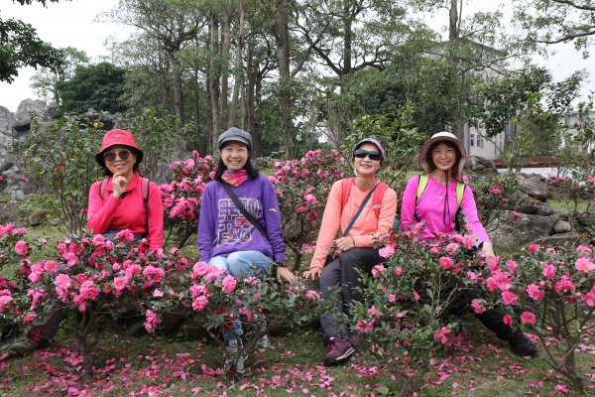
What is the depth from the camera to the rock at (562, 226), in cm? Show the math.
Edge pixels: (552, 228), (571, 228)
Actual size parallel to the image plane ≈ 30.1 cm
Size in pixels = 571 − 552 = 19 px
Focal length ≈ 440 px
Depth = focal length × actual size / size in pixels = 440 × 30.1 / 19 = 697.1 cm
